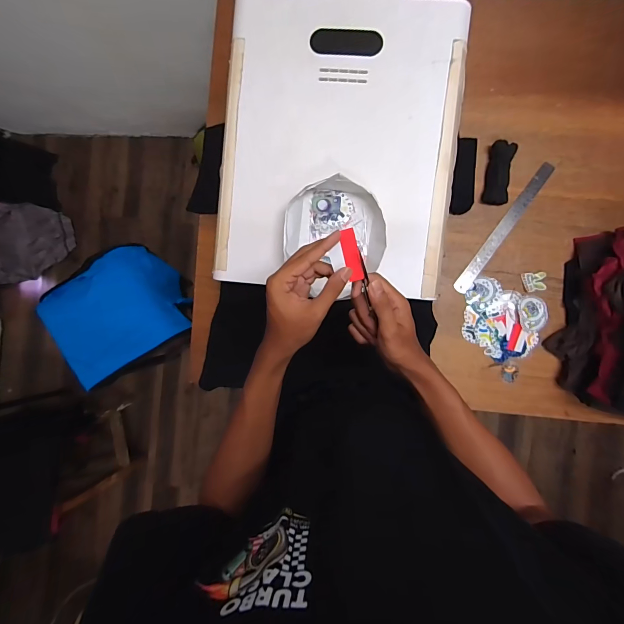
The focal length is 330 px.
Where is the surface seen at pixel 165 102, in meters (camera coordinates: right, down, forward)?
(-0.676, -0.964, 1.542)

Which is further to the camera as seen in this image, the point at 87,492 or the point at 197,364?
the point at 87,492

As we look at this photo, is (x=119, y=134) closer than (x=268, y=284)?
No

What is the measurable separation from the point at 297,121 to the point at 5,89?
175.1 centimetres

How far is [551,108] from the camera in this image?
71.2 centimetres

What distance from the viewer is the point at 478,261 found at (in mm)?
727

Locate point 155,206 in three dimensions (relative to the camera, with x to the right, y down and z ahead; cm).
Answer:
(-75.1, -50.7, 160.7)

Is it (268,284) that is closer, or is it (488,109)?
(268,284)

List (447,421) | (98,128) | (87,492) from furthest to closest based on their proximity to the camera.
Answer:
(98,128) > (87,492) > (447,421)

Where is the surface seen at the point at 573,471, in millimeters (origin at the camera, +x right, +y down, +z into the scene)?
(1159, 707, 1485)

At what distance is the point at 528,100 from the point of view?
0.711 meters

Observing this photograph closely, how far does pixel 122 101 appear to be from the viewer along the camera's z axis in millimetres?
1566

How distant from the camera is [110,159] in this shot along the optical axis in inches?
64.62

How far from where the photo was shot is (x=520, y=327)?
2.352ft

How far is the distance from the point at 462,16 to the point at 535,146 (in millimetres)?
303

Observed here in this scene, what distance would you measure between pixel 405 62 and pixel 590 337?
24.77 inches

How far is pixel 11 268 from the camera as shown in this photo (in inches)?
60.57

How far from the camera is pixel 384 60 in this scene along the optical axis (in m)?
0.564

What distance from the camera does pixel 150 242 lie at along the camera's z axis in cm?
157.1

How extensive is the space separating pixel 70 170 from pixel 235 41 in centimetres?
148.3

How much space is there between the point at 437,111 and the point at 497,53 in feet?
1.108

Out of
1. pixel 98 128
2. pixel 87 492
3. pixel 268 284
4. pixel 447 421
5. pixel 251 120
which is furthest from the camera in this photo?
pixel 98 128

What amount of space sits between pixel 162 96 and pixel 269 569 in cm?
185.7
